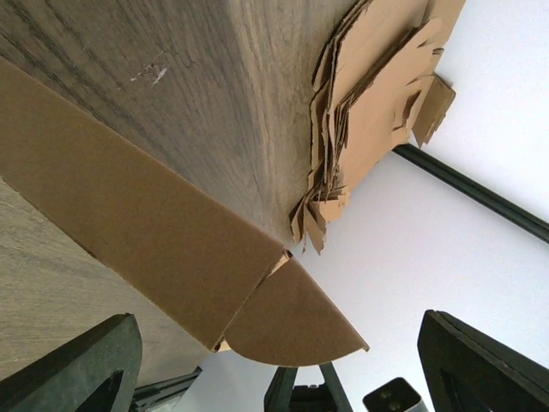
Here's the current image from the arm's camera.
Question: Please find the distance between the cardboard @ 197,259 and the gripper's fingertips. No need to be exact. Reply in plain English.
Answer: Measured at the fingertips, my distance to the cardboard @ 197,259 is 3 centimeters.

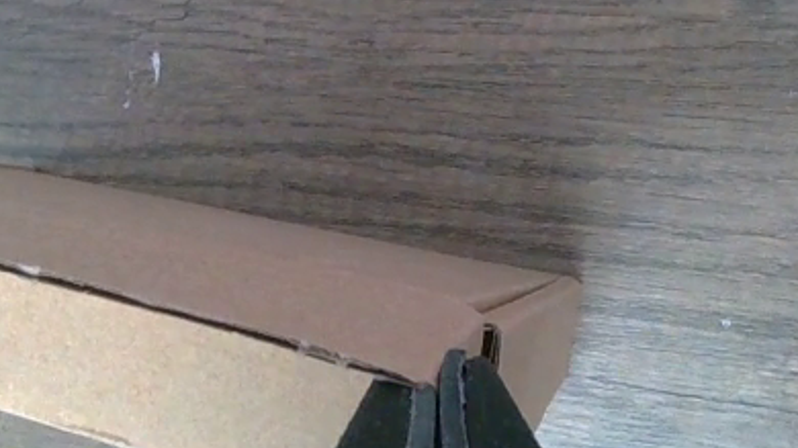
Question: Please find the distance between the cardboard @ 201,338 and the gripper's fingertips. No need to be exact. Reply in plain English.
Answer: Measured at the fingertips, my distance to the cardboard @ 201,338 is 3 centimeters.

